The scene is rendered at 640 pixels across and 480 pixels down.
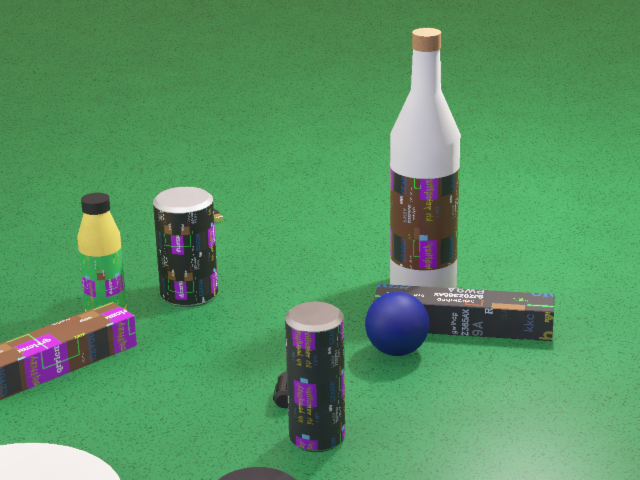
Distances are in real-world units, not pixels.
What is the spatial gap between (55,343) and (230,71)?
3.248ft

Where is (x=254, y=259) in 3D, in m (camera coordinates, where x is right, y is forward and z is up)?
(-0.079, 1.639, -0.023)

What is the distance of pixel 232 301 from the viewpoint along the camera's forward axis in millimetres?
1543

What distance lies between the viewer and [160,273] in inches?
60.18

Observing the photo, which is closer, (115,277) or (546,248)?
(115,277)

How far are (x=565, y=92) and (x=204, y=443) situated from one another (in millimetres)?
1094

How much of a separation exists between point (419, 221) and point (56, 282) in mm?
434

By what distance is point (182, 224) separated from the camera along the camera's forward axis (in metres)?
1.48

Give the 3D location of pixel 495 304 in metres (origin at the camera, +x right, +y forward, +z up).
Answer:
(0.186, 1.447, -0.068)

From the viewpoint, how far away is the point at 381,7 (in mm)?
2627

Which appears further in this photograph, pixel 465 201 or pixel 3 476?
pixel 465 201

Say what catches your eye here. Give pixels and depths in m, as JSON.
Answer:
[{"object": "bottle", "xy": [424, 176], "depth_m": 1.467}]

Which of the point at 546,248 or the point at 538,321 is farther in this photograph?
the point at 546,248

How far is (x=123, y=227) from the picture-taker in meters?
1.73

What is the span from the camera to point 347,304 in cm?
153.1

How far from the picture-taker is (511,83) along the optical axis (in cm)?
220.7

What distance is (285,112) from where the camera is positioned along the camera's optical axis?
2.10 metres

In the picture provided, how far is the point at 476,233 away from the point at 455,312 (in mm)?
263
